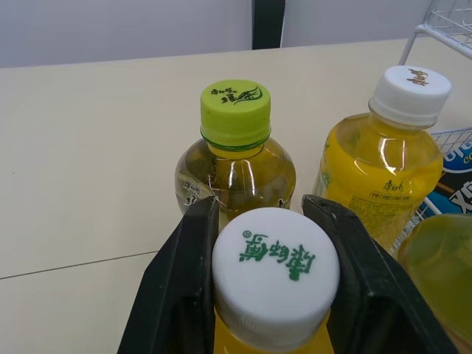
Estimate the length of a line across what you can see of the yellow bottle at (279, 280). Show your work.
Real size ≈ 2.9 cm
Endpoints: (213, 280), (338, 280)
Size in pixels = 338 - 213 = 125 px
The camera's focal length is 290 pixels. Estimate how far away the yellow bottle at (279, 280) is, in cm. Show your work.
Depth = focal length × real size / size in pixels = 290 × 2.9 / 125 = 6.7 cm
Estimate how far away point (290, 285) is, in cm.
6.5
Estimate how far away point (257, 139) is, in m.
0.12
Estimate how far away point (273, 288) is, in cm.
6.4
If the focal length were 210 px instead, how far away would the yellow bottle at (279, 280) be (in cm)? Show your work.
Depth = focal length × real size / size in pixels = 210 × 2.9 / 125 = 4.9 cm
